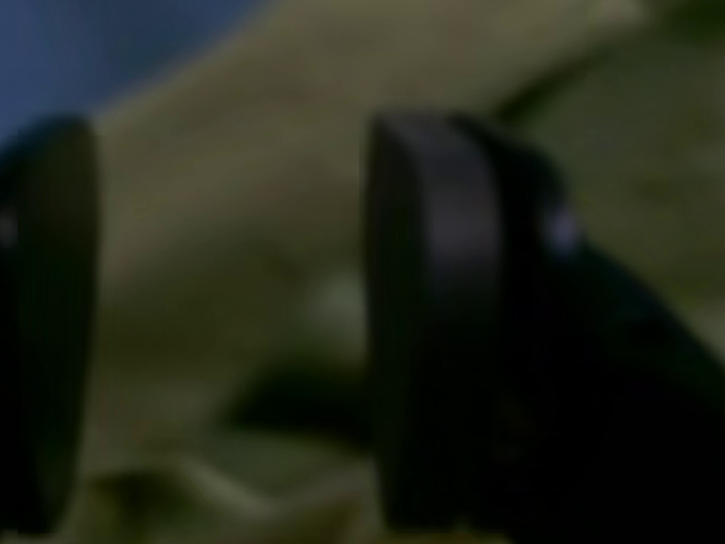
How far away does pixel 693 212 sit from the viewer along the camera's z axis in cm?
16.8

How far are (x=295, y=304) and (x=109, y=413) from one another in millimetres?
41

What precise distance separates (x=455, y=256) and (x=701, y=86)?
102 millimetres

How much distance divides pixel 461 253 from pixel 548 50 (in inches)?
3.59

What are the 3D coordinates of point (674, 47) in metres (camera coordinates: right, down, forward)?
(0.053, -0.038, 0.172)

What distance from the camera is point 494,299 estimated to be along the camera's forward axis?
0.088 meters

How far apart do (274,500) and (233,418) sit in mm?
17

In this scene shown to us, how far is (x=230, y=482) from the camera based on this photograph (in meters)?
0.178

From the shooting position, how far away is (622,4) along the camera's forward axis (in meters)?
0.167

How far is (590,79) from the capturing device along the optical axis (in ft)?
0.568

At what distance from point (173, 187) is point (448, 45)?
5.5 cm

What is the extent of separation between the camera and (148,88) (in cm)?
18.3

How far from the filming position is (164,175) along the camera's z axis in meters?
0.174

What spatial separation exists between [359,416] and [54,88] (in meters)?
0.089

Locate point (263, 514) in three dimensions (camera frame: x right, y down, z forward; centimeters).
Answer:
(-1.8, 4.4, 17.4)

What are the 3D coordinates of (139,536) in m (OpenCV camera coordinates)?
(-0.042, 0.050, 0.179)

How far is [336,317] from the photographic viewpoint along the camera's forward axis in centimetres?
17.3

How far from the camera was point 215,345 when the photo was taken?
0.176 meters
